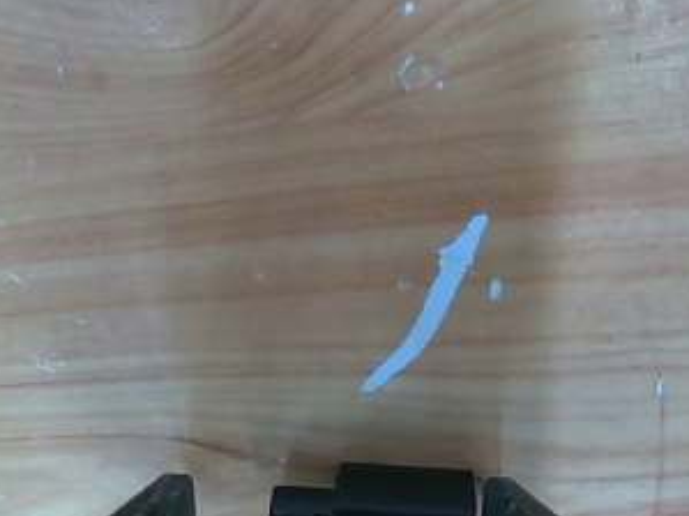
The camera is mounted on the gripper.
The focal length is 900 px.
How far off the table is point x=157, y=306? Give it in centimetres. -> 0.0
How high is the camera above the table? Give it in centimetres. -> 12.3
